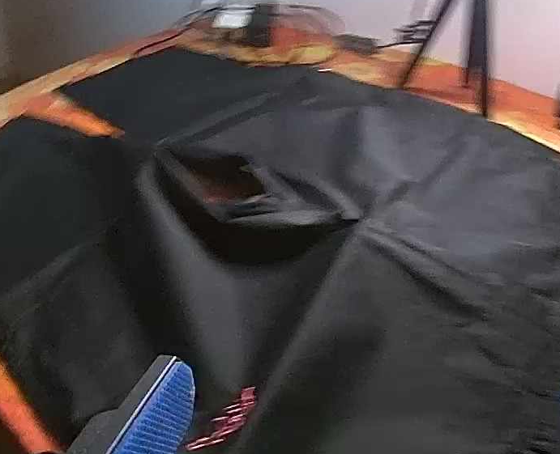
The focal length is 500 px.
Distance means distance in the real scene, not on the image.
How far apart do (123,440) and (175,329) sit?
0.604 ft

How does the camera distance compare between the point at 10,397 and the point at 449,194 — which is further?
the point at 449,194

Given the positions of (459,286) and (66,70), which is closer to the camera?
(459,286)

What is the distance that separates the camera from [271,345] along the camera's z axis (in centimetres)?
24.9

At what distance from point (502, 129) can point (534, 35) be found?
0.640 feet

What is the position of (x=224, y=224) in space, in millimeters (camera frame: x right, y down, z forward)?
(-35, -2, 314)

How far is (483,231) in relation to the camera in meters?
0.33

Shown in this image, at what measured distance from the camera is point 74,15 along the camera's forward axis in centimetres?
112.0

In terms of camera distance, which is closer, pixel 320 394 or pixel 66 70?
pixel 320 394

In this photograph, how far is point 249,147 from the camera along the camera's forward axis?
0.43 meters

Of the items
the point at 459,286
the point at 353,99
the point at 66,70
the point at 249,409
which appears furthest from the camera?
the point at 66,70

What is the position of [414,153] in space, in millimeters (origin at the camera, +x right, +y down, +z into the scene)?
(115, -64, 419)

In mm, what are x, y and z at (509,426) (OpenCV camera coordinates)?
(106, 96, 206)

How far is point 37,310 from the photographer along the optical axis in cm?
28.5

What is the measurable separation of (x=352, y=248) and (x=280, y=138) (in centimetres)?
18.9

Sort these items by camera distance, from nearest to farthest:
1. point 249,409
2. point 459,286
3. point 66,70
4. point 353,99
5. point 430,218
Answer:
point 249,409 < point 459,286 < point 430,218 < point 353,99 < point 66,70

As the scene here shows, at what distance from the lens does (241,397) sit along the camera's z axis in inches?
8.94

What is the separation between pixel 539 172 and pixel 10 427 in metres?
0.44

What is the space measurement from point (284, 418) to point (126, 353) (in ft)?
0.32

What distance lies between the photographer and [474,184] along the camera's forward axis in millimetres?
382

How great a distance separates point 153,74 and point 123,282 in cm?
38.1

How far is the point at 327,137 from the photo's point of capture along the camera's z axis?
438 mm

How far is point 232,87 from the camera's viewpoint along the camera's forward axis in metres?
0.54
